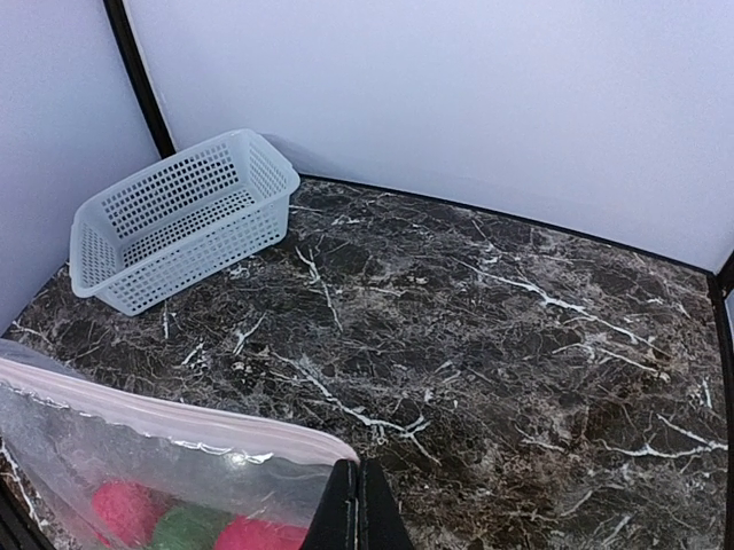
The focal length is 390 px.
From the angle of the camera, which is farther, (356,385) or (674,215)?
(674,215)

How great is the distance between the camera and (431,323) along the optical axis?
18.37 inches

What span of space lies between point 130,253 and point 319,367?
41.9 cm

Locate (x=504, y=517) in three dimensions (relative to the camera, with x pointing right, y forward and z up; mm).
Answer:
(139, 305, -227)

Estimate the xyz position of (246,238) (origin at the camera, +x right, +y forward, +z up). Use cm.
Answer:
(-15.3, 53.2, 5.2)

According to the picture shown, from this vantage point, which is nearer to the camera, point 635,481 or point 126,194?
point 635,481

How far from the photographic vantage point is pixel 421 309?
481 millimetres

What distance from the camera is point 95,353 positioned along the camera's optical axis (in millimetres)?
477

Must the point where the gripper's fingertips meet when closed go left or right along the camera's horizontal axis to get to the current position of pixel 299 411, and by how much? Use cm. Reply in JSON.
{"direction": "left", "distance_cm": 6.1}

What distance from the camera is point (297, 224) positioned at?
618 mm

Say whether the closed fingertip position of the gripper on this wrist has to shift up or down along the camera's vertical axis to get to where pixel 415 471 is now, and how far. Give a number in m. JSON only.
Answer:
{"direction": "down", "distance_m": 0.139}

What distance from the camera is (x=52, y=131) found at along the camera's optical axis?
0.574 meters

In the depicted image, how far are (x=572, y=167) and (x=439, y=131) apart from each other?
20.9cm

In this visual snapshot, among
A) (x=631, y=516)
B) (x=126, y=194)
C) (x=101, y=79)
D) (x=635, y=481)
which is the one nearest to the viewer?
(x=631, y=516)

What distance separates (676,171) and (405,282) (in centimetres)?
43.5

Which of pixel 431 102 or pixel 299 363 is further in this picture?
pixel 431 102

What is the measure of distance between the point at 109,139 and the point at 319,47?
20.27 inches

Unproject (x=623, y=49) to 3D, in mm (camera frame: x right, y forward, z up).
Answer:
(334, 356, 283)

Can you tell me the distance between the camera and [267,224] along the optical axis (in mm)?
536

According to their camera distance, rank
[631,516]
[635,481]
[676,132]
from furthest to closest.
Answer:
[676,132]
[635,481]
[631,516]

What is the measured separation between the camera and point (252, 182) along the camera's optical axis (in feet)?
2.239

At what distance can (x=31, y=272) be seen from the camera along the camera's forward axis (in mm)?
602

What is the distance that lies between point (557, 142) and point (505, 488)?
0.452 metres

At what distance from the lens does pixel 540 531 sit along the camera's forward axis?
289mm

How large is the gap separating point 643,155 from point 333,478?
0.581 metres

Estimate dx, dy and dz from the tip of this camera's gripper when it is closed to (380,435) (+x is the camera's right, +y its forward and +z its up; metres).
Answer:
(0.024, 0.285, -0.111)

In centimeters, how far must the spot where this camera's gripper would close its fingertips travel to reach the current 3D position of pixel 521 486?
31.9
